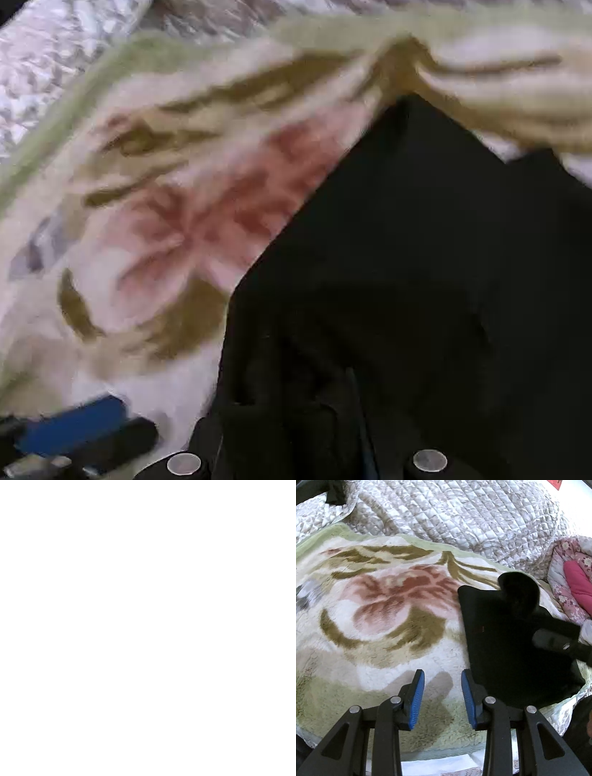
What's the distance between the surface at (12, 242) and the surface at (362, 41)?
=> 385 millimetres.
Depth reading at the surface at (362, 41)?
=> 376 millimetres.
Please tell me the depth of the surface at (249, 176) as seen from the camera.
=> 299 millimetres.
quick q: the surface at (318, 23) farther from cam than the surface at (201, 259)? Write 1 for yes and 0 for no.
=> 1
How far is the surface at (336, 89) from where the picture was taken?
=> 340 millimetres.
Depth-wise, which is further back, the surface at (198, 371) or the surface at (12, 242)?
=> The surface at (12, 242).
